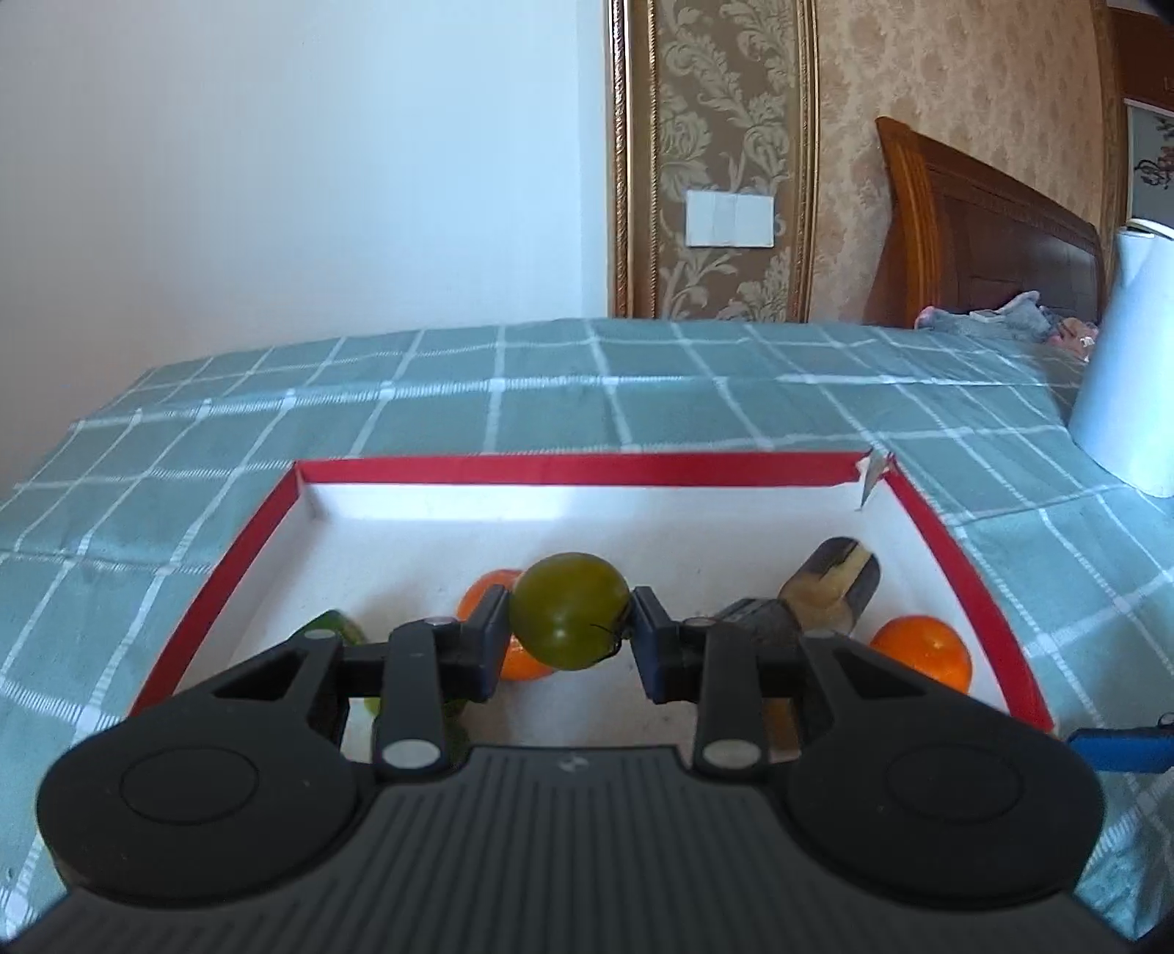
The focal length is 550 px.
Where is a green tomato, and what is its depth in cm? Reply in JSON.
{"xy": [569, 621], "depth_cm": 12.9}
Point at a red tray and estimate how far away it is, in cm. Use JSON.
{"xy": [221, 580], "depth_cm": 19.6}
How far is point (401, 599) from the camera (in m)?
0.23
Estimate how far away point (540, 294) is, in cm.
83.8
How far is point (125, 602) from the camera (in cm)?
21.3
